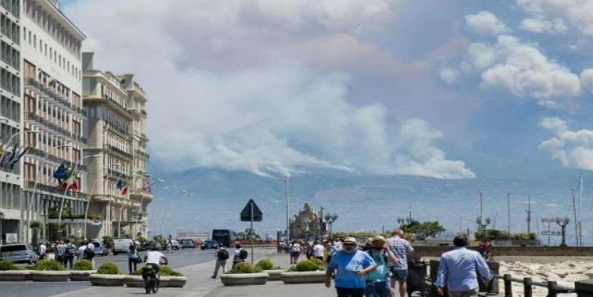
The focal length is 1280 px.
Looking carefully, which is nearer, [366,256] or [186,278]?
[366,256]

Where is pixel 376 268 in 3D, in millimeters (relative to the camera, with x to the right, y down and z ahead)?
(1599, 2388, 25651)

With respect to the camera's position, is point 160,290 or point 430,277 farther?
point 160,290

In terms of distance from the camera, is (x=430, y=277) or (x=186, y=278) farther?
(x=186, y=278)

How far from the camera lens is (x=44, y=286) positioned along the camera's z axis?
44521mm

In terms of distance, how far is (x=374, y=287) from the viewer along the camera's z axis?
26.0 meters

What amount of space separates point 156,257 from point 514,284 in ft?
93.4

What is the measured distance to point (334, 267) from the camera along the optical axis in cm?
2429

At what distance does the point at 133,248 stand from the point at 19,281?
627cm

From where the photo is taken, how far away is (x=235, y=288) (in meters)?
44.6

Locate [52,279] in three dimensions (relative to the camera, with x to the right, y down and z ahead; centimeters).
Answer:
(-949, 508, 4990)

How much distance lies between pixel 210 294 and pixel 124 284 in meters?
5.91

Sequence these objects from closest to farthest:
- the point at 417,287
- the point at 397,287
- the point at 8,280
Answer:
the point at 417,287, the point at 397,287, the point at 8,280

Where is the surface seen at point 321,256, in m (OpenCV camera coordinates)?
(1.24, 5.45, 64.90)

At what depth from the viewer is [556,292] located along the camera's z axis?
63.6ft

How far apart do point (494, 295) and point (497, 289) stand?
44.0 inches

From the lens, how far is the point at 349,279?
78.9 ft

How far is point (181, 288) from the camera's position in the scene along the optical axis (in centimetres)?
4513

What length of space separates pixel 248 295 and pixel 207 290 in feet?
19.0

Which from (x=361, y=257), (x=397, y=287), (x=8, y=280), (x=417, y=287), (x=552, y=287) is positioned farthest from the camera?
(x=8, y=280)

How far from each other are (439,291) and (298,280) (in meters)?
27.5

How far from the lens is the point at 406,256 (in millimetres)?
29232

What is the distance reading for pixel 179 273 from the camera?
46434mm
